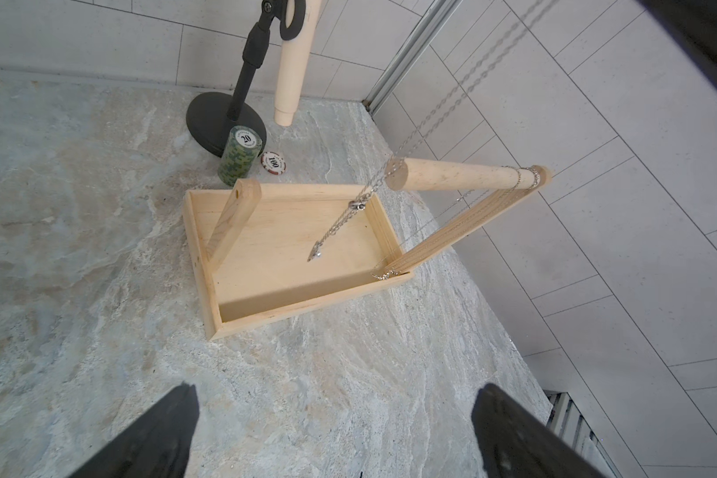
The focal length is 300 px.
i need the depth for the short post at (233, 223) 24.9 centimeters
to point at the dowel bar at (461, 175) how must the gripper move in left right and up down Right: 8.5 centimeters, then up: 2.7 centimeters
Is the short post at (233, 223) positioned to the left or right of the gripper in this frame? Left
Estimate how much forward motion is left before the fingertips draw level with the dowel bar at (461, 175). 13.0 centimeters
